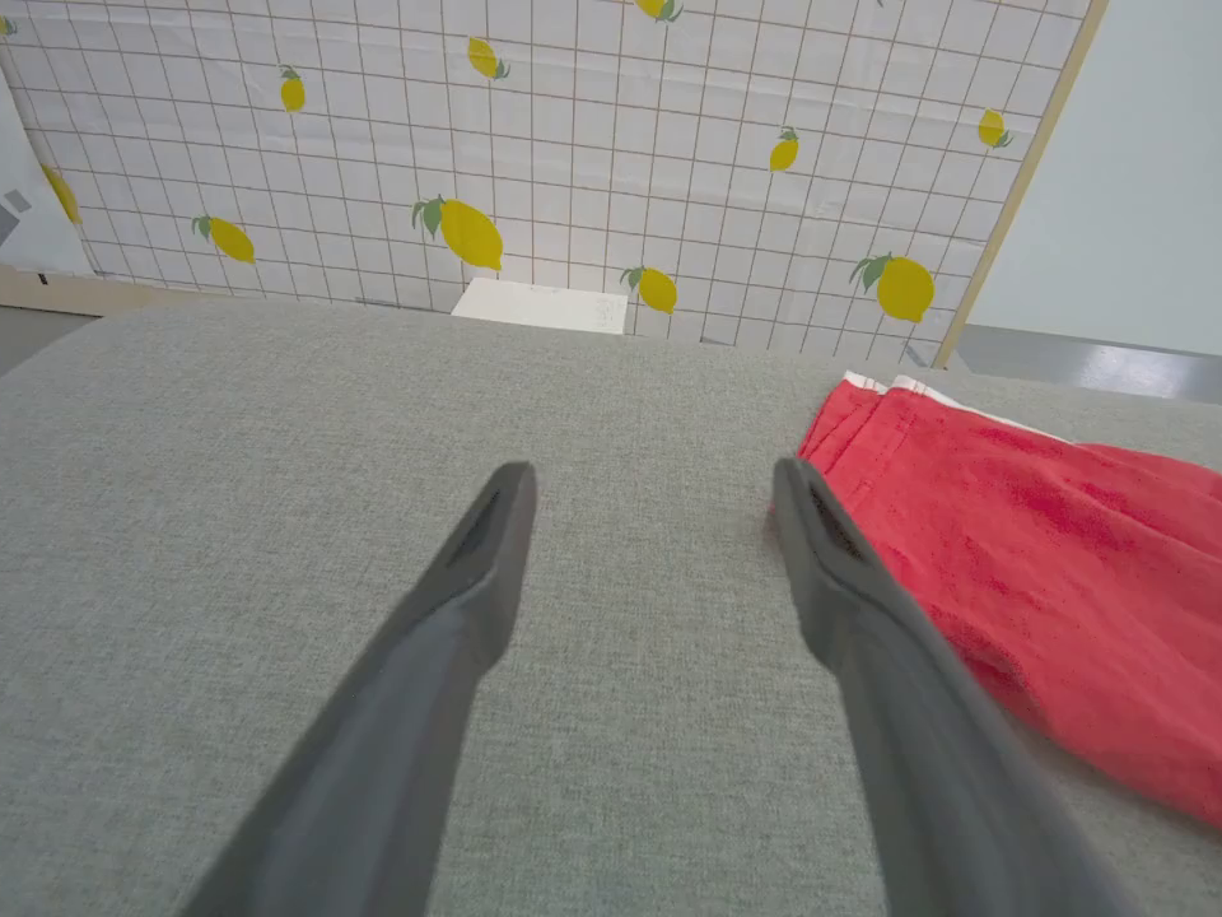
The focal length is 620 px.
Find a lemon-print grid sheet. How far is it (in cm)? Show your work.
Pixel: (532, 140)
Endpoints: (66, 182), (1026, 182)
Span in pixels = 1026 - 66 = 960 px
Actual span: about 124.7 cm
Distance from the camera = focal length * actual span / span in pixels = 620 * 124.7 / 960 = 80.5 cm
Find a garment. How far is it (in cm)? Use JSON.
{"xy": [1118, 599], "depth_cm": 20.8}
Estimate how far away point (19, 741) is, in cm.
16.2
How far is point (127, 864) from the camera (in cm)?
14.3
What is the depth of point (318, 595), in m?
0.205
